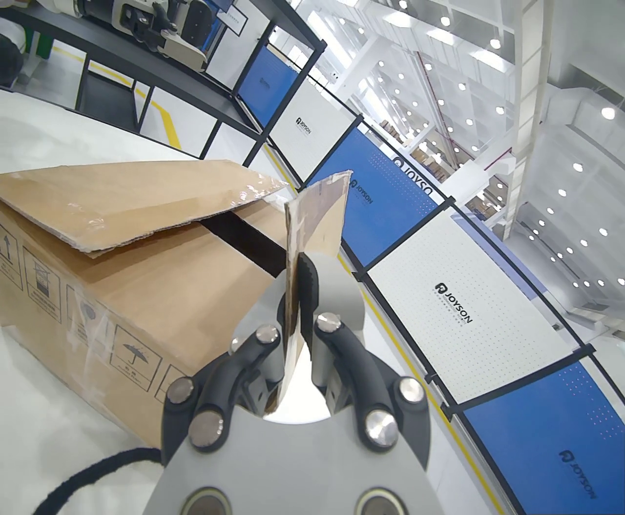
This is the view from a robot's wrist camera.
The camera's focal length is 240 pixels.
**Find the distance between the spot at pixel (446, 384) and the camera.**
202.1 centimeters

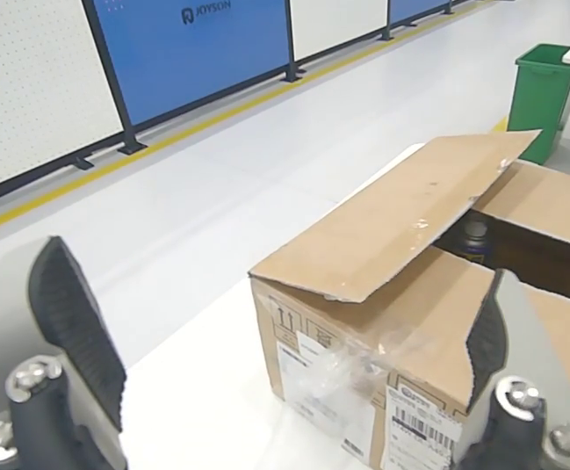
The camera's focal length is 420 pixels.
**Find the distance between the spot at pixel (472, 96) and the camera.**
268.4 centimeters

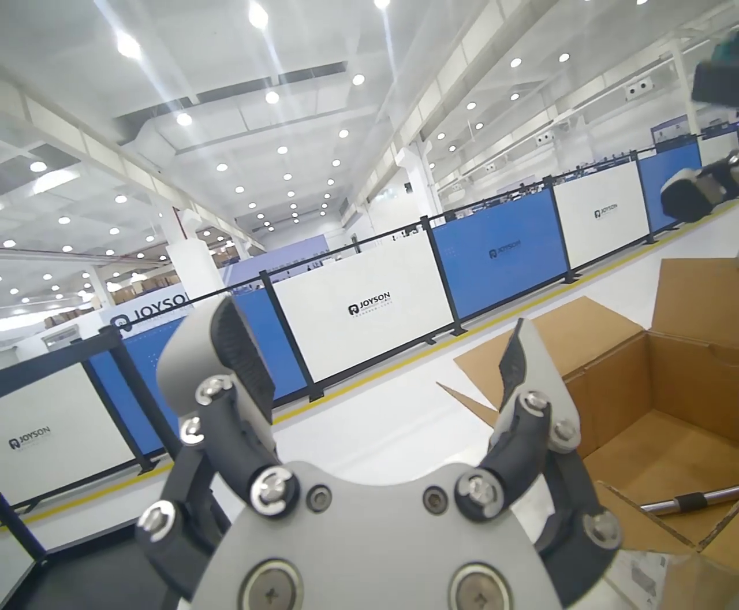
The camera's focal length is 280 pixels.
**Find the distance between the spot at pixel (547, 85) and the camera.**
926.4 centimeters

